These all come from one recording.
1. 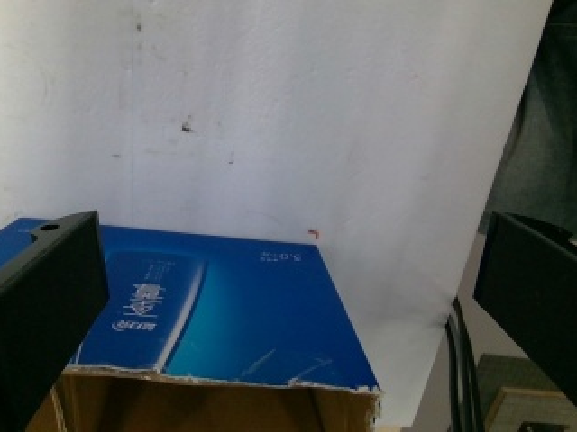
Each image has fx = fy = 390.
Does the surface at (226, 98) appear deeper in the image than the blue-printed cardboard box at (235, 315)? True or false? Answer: true
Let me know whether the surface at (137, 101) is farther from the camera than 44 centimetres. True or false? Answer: false
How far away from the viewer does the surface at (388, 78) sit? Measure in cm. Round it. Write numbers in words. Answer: thirty centimetres
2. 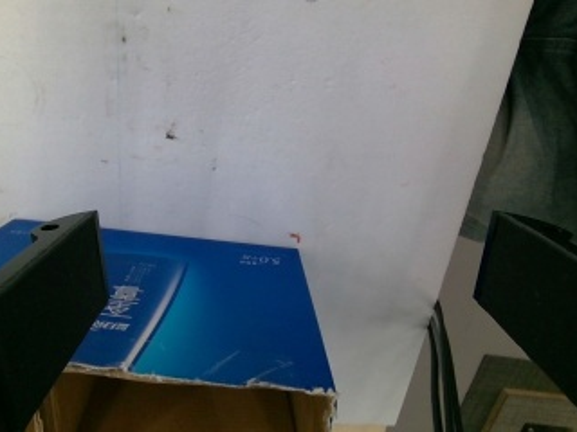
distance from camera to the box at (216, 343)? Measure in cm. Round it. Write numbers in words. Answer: twenty-one centimetres
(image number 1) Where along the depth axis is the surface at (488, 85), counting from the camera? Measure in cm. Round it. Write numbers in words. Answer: thirty-one centimetres
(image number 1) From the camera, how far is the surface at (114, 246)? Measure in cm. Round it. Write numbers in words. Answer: twenty-seven centimetres
